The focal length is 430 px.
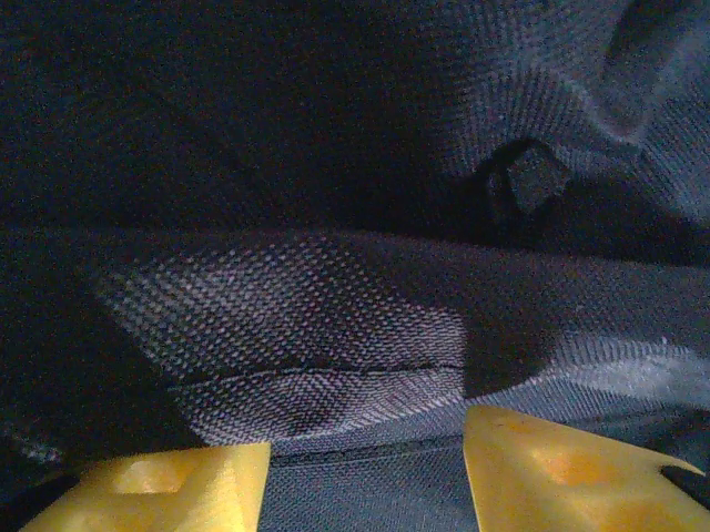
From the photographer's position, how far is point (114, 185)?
0.243ft

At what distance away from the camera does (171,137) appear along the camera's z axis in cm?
7.5

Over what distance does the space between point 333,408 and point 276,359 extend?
1.3cm

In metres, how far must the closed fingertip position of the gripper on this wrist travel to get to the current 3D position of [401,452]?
0.029

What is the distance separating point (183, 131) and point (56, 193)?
0.024m

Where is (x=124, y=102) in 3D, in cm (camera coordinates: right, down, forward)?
(-4.0, -2.8, 7.3)

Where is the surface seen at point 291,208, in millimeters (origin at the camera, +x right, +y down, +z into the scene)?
(-13, -11, 81)

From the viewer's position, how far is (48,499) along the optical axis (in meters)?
0.060

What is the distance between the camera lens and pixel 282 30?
0.074m

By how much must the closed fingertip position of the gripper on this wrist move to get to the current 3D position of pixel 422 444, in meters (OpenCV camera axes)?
(0.015, 0.014, 0.023)

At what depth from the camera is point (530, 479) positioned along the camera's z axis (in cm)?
6.2

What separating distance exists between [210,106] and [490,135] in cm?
5.1

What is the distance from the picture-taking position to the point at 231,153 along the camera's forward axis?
7.7 cm

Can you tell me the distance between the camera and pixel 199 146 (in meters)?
0.076

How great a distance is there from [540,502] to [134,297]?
6.2 centimetres

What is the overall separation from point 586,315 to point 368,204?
0.045 m

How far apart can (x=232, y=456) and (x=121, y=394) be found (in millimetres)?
21

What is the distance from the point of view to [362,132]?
79 millimetres

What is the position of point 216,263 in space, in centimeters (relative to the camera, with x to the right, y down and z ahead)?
(-2.0, 0.0, 6.1)

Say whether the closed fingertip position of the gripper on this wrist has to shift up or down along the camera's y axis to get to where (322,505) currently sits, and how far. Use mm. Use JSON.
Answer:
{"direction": "down", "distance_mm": 31}

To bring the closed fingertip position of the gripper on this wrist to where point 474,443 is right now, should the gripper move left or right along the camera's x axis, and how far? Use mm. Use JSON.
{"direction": "right", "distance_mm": 21}

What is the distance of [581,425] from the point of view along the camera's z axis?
0.414 feet
